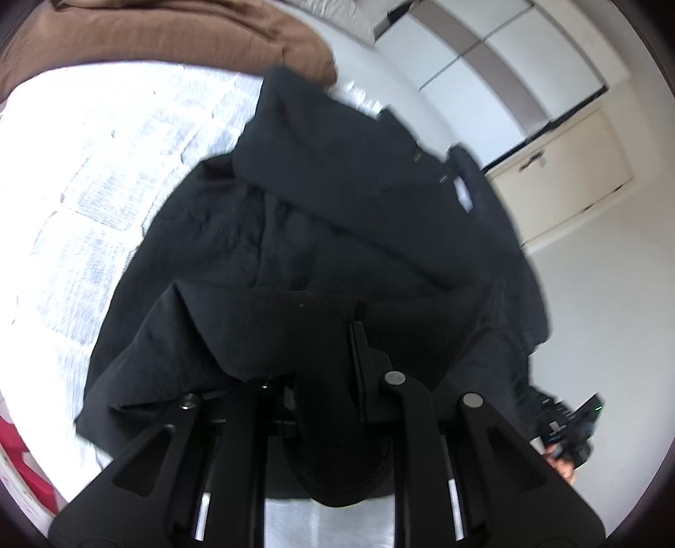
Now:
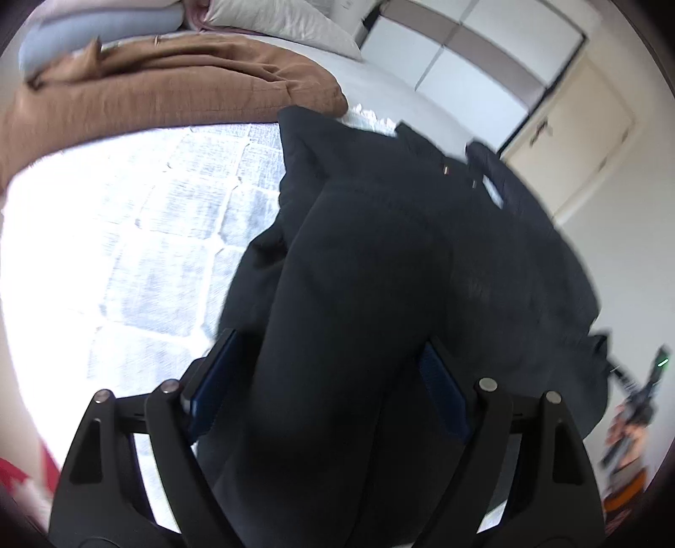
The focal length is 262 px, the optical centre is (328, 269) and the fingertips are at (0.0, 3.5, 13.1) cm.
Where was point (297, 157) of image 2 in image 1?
[267, 105]
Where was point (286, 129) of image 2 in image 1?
[267, 83]
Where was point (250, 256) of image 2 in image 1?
[198, 170]
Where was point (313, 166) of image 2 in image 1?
[279, 116]
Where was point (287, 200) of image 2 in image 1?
[245, 138]
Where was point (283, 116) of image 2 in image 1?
[269, 73]
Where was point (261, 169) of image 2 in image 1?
[235, 112]
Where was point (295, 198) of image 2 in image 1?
[252, 137]
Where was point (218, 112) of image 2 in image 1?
[212, 57]
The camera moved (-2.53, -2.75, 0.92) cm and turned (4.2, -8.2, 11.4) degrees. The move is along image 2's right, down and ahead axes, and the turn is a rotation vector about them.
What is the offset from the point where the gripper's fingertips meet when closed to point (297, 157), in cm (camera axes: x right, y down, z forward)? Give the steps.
Same point in image 1: (267, 105)
Lens distortion: too large to triangulate
Depth ≈ 21.1 cm
Right of the camera ≈ -2.7 cm
Down from the camera ≈ -9.7 cm
From the fingertips = (right, down, depth) - fingertips = (-2.7, -9.7, 21.1) - (0.0, 3.5, 13.1) = (-2.7, -13.2, 8.0) cm
Between the fingers? no
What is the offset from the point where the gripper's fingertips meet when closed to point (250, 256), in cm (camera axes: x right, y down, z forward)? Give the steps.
Same point in image 1: (198, 170)
Lens distortion: too large to triangulate
Depth ≈ 14.8 cm
Right of the camera = (x - centre x) * depth / focal length = (250 - 328) * 14.8 / 262 = -4.4 cm
Down from the camera = (y - centre y) * depth / focal length = (256 - 269) * 14.8 / 262 = -0.7 cm
From the fingertips = (right, down, depth) - fingertips = (-4.4, -0.7, 14.8) - (0.0, 3.5, 13.1) = (-4.4, -4.2, 1.7) cm
Between the fingers? no
